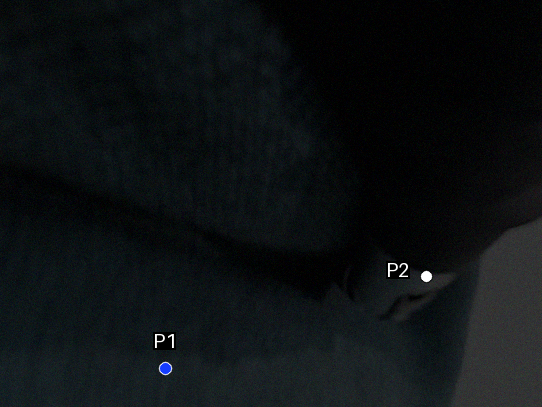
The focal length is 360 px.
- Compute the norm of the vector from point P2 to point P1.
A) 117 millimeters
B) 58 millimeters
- B) 58 millimeters
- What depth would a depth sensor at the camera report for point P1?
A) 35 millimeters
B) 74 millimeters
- B) 74 millimeters
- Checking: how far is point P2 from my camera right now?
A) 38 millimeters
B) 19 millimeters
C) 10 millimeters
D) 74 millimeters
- D) 74 millimeters
